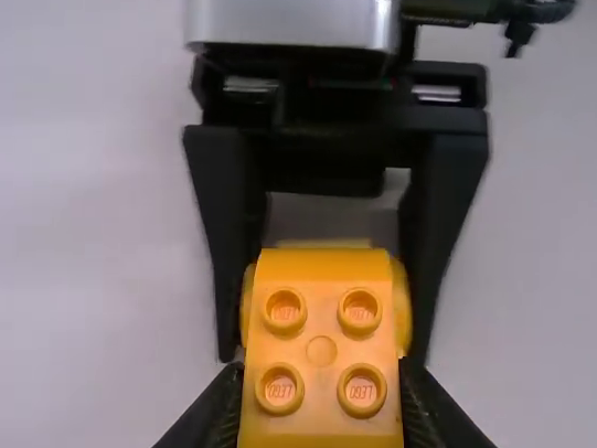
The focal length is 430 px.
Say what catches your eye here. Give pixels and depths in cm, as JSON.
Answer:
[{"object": "yellow block", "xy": [320, 340], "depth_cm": 9.1}]

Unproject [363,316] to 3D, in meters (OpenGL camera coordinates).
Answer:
(0.014, -0.020, -0.093)

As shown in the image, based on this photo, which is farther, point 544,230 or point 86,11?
point 86,11

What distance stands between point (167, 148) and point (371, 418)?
195mm

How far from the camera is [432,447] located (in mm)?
65

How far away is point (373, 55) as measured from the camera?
8.8cm

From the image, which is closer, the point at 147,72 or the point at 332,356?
the point at 332,356

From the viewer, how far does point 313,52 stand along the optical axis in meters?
0.088

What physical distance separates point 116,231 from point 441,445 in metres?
0.182

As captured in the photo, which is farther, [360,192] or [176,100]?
[176,100]

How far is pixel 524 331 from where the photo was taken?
16.4 centimetres

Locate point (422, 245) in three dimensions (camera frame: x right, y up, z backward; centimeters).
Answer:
(3.9, -0.7, -13.5)

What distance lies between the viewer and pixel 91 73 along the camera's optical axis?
0.941 ft

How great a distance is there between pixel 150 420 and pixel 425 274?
0.108 meters

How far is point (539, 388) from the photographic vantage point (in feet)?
0.492

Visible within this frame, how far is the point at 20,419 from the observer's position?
0.156 meters

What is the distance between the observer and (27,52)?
1.005ft

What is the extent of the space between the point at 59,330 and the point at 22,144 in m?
0.126
